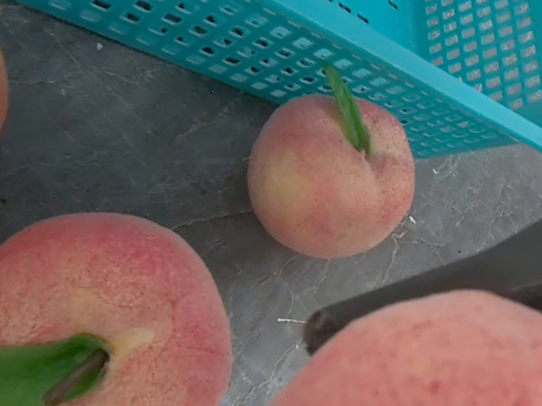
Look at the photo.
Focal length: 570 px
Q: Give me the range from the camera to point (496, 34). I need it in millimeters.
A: 371 mm.
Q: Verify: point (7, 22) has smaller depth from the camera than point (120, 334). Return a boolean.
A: False
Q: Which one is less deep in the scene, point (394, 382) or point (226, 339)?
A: Point (394, 382).
